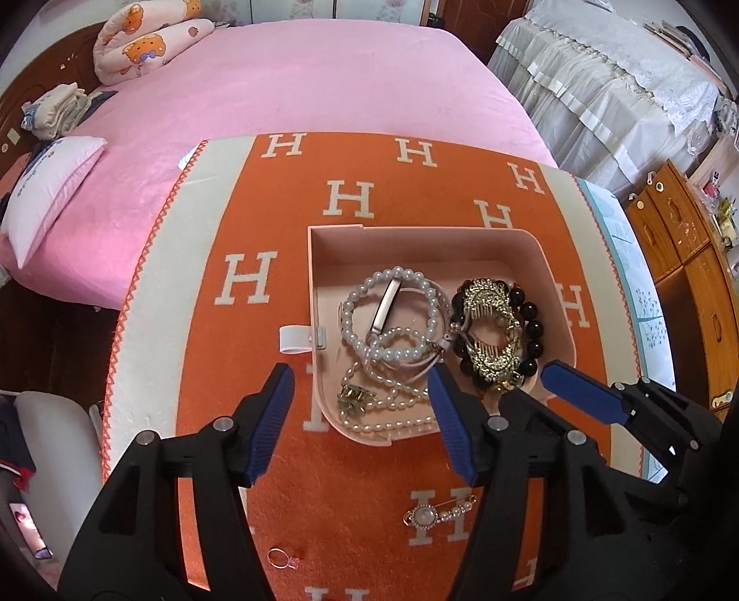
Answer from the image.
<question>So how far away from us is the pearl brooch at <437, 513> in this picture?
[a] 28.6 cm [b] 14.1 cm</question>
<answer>b</answer>
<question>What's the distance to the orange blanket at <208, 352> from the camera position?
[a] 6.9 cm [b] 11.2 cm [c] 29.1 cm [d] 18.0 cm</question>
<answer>d</answer>
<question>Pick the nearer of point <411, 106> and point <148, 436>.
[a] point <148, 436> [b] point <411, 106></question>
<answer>a</answer>
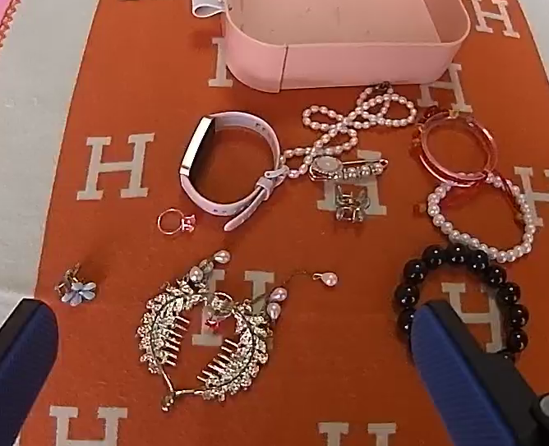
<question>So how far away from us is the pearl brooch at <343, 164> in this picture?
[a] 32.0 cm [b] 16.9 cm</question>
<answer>a</answer>
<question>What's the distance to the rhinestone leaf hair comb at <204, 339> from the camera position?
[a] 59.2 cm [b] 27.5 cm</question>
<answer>b</answer>
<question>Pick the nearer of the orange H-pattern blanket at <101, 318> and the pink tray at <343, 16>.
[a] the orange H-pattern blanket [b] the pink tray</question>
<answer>a</answer>
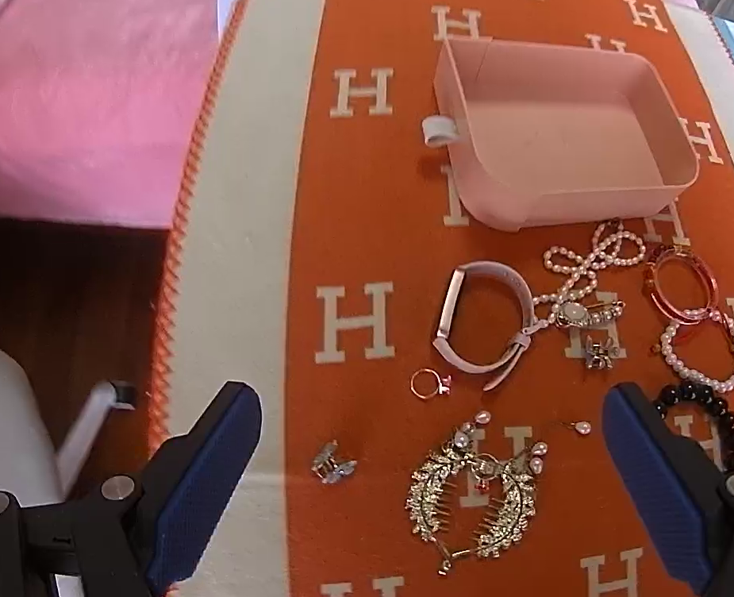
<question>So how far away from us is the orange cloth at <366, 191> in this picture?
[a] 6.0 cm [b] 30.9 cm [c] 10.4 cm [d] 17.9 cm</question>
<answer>b</answer>
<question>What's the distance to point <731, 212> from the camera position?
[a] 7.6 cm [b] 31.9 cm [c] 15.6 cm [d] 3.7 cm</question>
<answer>b</answer>
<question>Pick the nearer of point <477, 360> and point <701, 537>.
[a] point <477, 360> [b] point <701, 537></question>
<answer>b</answer>
